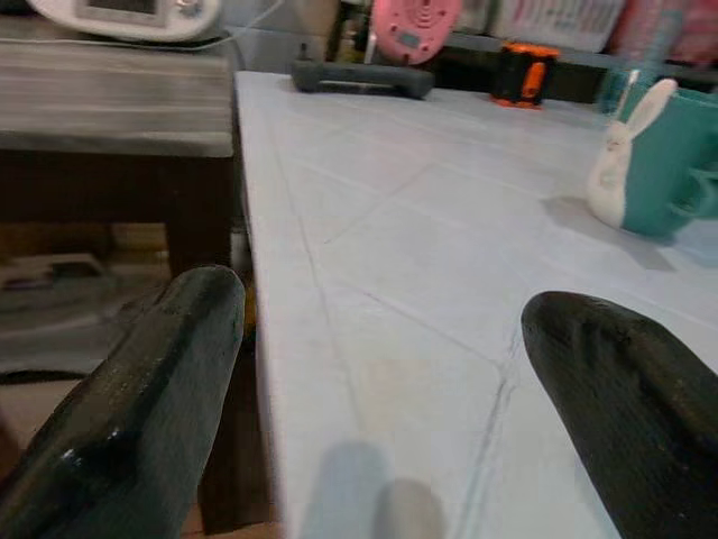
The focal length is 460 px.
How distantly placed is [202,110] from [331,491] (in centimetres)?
41.6

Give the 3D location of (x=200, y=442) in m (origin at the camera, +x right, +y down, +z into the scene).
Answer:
(-0.027, 0.029, 0.077)

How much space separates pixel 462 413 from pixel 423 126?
41.3 centimetres

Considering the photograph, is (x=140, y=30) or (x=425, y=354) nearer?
(x=425, y=354)

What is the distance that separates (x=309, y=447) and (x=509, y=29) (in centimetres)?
79.7

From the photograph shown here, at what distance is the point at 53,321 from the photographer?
826 mm

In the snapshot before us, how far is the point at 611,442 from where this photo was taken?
73mm

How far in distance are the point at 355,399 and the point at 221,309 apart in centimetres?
9.4

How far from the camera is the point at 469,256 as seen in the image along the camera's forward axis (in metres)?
0.270

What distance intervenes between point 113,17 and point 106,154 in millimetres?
404

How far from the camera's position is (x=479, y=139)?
1.650ft

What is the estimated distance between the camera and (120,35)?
644 mm

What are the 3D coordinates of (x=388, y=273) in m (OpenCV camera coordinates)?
(0.015, 0.003, 0.242)

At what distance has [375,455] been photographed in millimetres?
149

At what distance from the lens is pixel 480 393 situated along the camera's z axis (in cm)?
17.8

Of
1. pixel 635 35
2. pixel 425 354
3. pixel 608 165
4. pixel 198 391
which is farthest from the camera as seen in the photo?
pixel 635 35

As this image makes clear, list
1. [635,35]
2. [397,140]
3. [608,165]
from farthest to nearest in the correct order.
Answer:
[635,35] > [397,140] > [608,165]

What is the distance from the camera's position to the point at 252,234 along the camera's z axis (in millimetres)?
261

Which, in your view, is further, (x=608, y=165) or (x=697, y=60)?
(x=697, y=60)

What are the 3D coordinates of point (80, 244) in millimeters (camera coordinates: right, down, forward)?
(-567, -49, 920)

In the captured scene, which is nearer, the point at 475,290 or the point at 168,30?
the point at 475,290

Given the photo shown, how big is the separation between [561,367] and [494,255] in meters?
0.194

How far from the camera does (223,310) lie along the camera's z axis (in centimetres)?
8.6
